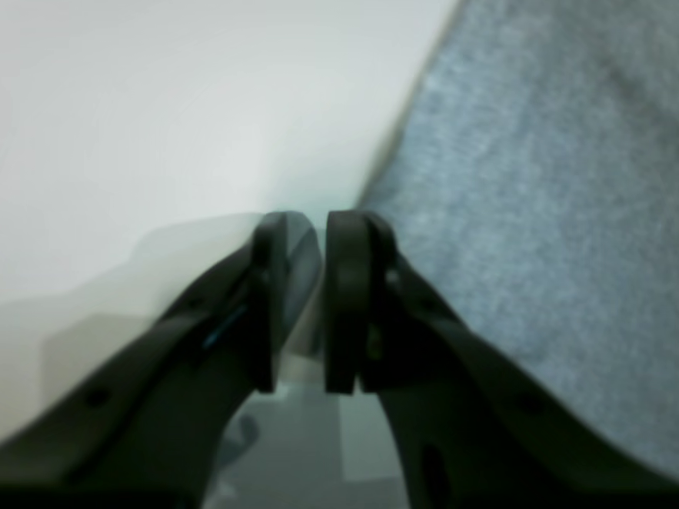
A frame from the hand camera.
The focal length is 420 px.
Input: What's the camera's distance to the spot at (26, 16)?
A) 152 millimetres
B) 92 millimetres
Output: B
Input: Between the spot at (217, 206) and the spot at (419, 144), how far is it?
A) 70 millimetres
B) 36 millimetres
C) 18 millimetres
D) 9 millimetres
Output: A
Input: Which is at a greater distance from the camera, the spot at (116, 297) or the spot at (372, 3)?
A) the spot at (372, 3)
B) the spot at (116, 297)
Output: A
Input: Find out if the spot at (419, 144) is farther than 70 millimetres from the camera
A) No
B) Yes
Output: B
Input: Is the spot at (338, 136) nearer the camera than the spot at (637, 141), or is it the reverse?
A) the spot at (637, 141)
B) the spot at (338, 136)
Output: B
